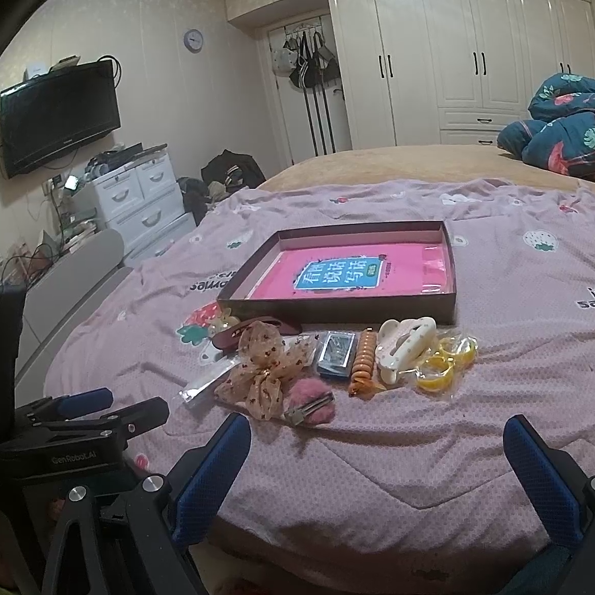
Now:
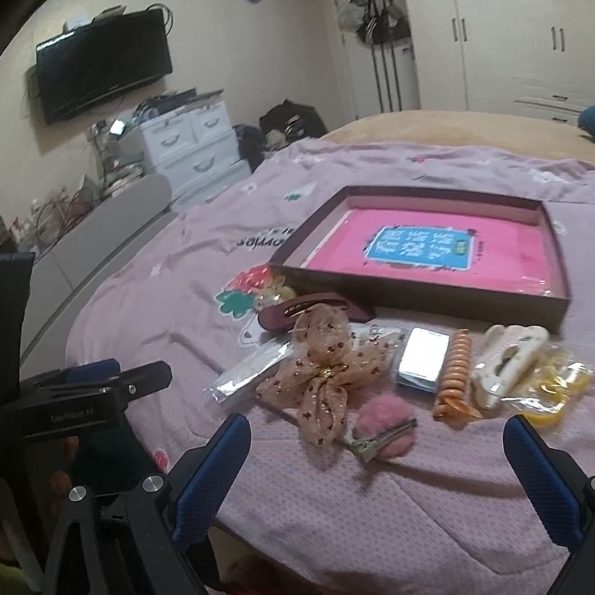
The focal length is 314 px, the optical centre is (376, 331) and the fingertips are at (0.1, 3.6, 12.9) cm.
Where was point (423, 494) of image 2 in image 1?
[344, 449]
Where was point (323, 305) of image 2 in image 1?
[260, 322]
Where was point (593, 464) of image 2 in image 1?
[488, 415]
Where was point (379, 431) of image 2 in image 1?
[303, 402]
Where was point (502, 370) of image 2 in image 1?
[396, 351]
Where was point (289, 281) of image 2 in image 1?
[234, 312]
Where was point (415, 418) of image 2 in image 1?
[332, 393]
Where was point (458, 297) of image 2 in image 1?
[368, 308]
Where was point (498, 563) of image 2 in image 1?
[414, 498]
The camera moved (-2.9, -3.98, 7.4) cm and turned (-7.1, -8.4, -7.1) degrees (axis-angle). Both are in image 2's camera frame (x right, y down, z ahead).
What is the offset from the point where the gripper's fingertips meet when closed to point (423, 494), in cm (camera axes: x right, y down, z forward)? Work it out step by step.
Match in image 1: (344, 449)
Lens distortion: too large to triangulate
Depth ~ 17.8 cm
Right of the camera ~ 2.9 cm
Down from the camera ~ 10.4 cm
Offset = (right, down, depth) - fingertips = (2.9, 10.4, 17.8) - (0.1, 3.6, 12.9) = (2.8, 6.8, 4.9) cm
Would the fingertips close on that exact spot? no
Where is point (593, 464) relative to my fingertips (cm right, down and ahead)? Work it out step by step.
Match in image 1: (488, 415)
Lens distortion: too large to triangulate
Depth ~ 16.0 cm
Right of the camera ~ 14.6 cm
Down from the camera ~ 9.0 cm
Offset = (right, down, depth) - fingertips = (14.6, 9.0, 16.0) - (0.1, 3.6, 12.9) = (14.5, 5.4, 3.1) cm
Would the fingertips close on that exact spot? no
